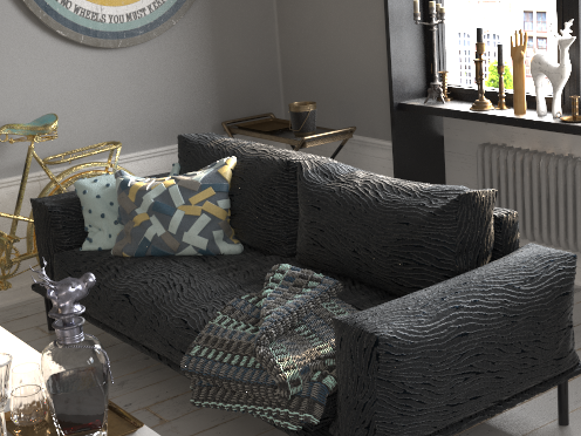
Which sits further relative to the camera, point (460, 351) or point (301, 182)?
point (301, 182)

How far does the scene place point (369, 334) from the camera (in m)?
2.73

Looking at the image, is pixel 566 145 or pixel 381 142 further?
pixel 381 142

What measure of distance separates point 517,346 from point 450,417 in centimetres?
29

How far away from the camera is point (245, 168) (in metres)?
4.10

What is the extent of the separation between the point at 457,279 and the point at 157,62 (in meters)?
2.67

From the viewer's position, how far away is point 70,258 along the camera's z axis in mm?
4277

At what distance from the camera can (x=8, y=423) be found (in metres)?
2.55

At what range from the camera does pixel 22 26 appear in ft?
15.8

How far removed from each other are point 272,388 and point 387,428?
359 millimetres

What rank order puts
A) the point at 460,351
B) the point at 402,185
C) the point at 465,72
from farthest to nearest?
the point at 465,72, the point at 402,185, the point at 460,351

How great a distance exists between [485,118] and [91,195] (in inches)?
67.2

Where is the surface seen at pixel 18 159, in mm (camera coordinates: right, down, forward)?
(-1265, -273, 4910)

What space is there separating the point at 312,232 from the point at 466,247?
2.09ft

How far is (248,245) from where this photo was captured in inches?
164

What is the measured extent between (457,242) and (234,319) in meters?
0.75

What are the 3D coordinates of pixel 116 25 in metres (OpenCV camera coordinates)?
(-0.84, -0.93, 5.03)

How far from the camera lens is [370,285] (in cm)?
359

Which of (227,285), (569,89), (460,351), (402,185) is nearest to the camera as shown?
(460,351)

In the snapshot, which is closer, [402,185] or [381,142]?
[402,185]

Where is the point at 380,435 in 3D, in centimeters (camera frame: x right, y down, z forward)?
(24, 59, 283)

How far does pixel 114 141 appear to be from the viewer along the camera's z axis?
16.4ft

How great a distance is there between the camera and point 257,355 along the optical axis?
3055 millimetres
